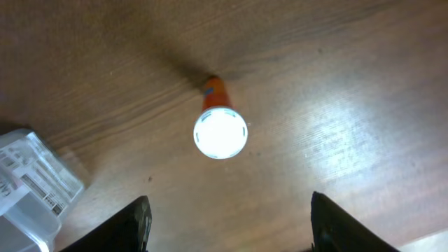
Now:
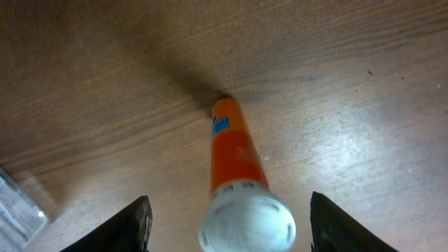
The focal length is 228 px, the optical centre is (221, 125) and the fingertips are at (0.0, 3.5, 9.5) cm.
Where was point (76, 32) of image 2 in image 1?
[101, 37]
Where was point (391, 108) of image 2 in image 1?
[341, 77]
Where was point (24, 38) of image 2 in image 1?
[64, 44]
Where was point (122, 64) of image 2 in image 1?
[136, 58]
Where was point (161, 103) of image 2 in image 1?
[166, 86]
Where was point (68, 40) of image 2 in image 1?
[96, 43]
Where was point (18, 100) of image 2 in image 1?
[60, 91]
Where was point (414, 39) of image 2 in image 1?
[349, 24]
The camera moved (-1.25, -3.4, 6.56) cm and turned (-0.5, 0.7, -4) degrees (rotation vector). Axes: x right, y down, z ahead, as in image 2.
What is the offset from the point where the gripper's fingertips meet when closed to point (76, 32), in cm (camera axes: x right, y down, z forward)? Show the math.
Match in image 1: (101, 37)
Lens distortion: small
Corrected for the turn = (101, 37) rotated by (0.5, -0.7, 4) degrees = (104, 26)
Shift in x = 104 - 76 = 28 px
Pixels from centre = 104 - 221 = -117 px
Depth = (focal length * move right - pixels from centre * move ahead) / shift = (228 * (-1.25) - (-117) * 6.56) / 28 = (-285 - (-767.52)) / 28 = 482.52 / 28 = 17.2 cm
Right of the camera: about -11.1 cm
Down from the camera: about -7.1 cm
From the fingertips = (right, down, depth) - fingertips = (-11.1, -7.1, 17.2) - (0.0, 3.5, 9.5) = (-11.1, -10.6, 7.7) cm
Between the fingers? no
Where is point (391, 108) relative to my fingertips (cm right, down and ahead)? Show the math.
Match in image 1: (341, 77)
Lens distortion: small
Corrected for the turn = (341, 77) rotated by (0.5, -0.7, 4) degrees = (341, 84)
Shift in x = 341 - 391 = -50 px
Pixels from centre = 341 - 221 = 120 px
Depth = (focal length * move right - pixels from centre * move ahead) / shift = (228 * (-1.25) - 120 * 6.56) / (-50) = (-285 - 787.2) / (-50) = -1072.2 / (-50) = 21.4 cm
Right of the camera = (x - centre x) * depth / focal length = (391 - 221) * 21.4 / 228 = 16.0 cm
Down from the camera = (y - centre y) * depth / focal length = (108 - 125) * 21.4 / 228 = -1.6 cm
From the fingertips = (right, down, depth) - fingertips = (16.0, -1.6, 21.4) - (0.0, 3.5, 9.5) = (16.0, -5.1, 11.9) cm
Between the fingers? no
